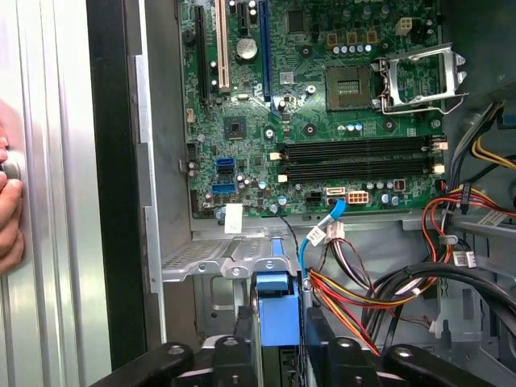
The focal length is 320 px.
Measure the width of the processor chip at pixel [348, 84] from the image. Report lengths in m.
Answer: Approx. 0.04 m
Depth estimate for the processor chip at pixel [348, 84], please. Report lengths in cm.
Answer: Approx. 30 cm
